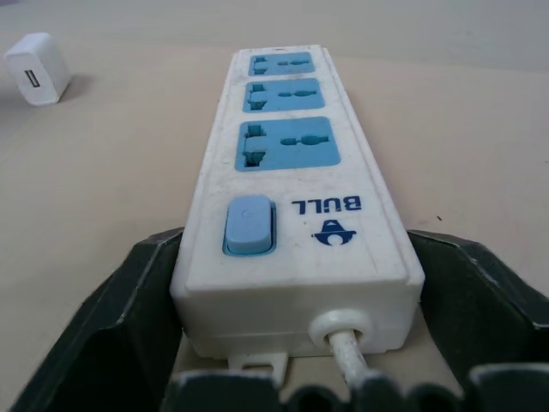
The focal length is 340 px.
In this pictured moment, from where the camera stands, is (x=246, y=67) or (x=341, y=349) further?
(x=246, y=67)

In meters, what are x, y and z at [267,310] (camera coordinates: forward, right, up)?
(0.076, -0.001, -0.023)

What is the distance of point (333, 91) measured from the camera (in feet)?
0.471

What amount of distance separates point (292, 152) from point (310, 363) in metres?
0.063

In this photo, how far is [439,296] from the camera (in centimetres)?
7.8

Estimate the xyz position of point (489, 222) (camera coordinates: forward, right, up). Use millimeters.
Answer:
(119, 78, -6)

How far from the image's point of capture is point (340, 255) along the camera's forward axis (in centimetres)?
7.6

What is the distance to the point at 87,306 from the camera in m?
0.061

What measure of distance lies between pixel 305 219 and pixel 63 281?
0.280ft

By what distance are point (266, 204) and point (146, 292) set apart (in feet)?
0.116

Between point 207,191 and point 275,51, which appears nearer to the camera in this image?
point 207,191

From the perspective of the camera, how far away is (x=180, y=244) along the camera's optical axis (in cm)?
8.3

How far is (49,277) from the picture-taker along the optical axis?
113 mm

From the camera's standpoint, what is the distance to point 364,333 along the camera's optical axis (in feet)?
0.260

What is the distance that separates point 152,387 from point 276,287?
3.0cm

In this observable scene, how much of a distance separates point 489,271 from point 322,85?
10.8 cm

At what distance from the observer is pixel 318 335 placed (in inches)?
3.09

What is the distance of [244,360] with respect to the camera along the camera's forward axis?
3.42 inches

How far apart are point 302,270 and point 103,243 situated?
86 mm

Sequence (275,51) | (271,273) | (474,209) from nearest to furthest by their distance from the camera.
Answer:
(271,273) → (474,209) → (275,51)

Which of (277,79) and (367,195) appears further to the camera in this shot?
(277,79)

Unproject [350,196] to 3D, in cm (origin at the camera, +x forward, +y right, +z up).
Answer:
(9.1, 2.2, 0.3)

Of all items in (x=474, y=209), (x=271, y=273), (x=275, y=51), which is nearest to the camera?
(x=271, y=273)
